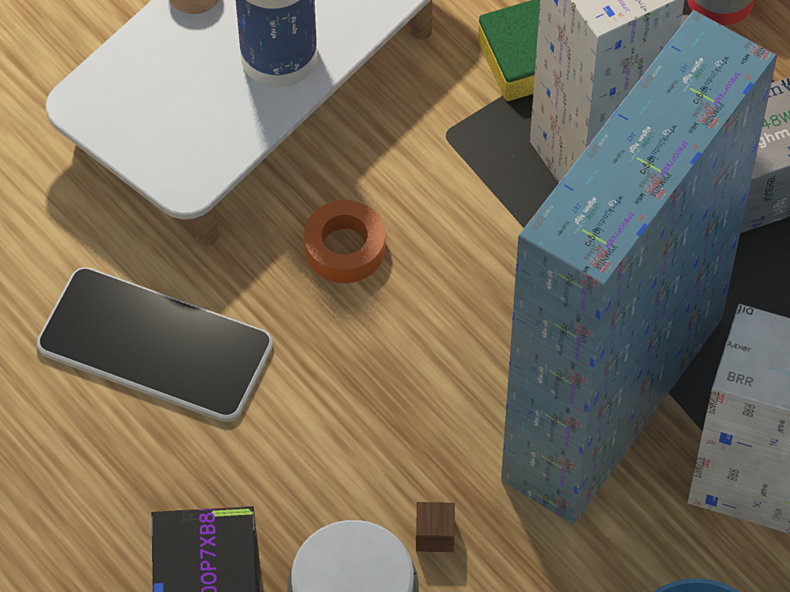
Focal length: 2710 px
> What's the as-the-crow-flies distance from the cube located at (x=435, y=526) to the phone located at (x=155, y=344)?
I get 24 centimetres.
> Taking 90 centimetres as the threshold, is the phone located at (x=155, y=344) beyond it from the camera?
yes
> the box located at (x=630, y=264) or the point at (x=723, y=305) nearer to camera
That's the box located at (x=630, y=264).
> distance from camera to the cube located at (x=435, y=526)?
176 centimetres.
